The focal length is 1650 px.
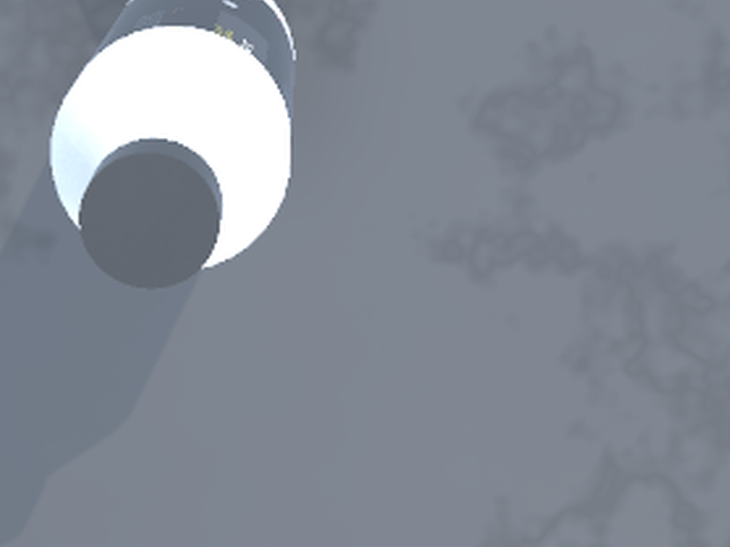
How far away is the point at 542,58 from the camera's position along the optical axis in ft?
1.702

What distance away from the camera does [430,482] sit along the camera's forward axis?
0.563 meters

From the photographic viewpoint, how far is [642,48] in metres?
0.519

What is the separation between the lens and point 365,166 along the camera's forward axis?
0.528 m

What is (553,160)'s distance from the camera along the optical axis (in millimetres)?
529

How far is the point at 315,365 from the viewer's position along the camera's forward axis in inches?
21.60

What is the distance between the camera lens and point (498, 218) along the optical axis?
53.5cm

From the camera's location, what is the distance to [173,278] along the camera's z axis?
35.0 cm
